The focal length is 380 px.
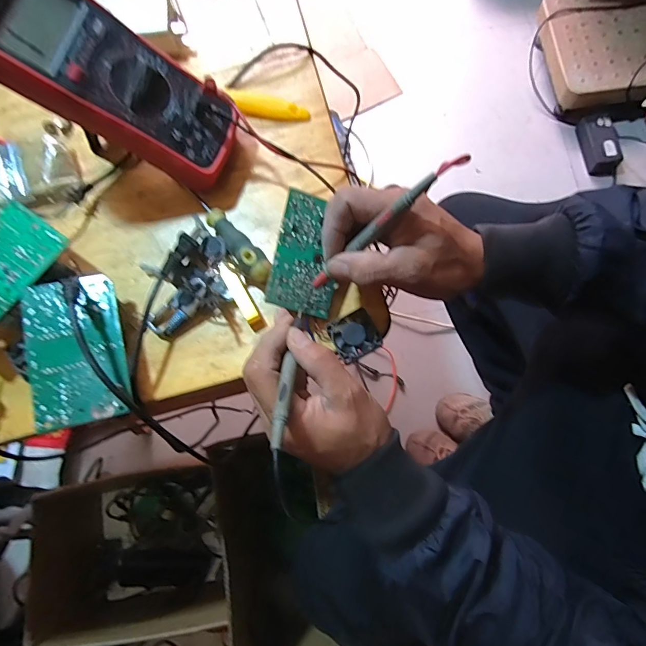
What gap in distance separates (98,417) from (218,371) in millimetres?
97

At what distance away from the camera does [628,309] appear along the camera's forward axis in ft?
0.914

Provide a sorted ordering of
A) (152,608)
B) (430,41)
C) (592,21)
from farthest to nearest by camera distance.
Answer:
(430,41) > (592,21) > (152,608)

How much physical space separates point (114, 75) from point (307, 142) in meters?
0.164

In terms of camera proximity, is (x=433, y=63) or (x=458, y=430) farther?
(x=433, y=63)

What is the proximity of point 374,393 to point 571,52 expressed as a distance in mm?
954

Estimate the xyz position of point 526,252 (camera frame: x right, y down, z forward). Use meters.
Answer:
(0.163, -0.054, 0.294)

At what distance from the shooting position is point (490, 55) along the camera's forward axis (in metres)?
1.087

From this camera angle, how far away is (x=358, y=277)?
282 millimetres

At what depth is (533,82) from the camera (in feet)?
3.397

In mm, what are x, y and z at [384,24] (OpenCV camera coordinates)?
(184, -804, 1149)

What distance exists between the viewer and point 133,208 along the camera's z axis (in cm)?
41.7

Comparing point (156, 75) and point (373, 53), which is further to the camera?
point (373, 53)

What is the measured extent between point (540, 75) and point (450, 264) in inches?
41.96

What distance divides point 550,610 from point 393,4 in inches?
56.26

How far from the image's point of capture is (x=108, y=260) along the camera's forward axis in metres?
0.404

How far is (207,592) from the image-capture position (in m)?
0.737

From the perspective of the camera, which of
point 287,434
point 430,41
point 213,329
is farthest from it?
point 430,41

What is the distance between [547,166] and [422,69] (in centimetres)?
43.4

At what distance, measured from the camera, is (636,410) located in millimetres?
343

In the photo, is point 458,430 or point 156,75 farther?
point 458,430

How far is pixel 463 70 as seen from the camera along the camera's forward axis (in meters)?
1.095

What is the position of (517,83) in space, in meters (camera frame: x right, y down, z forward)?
(0.535, -0.633, 1.058)
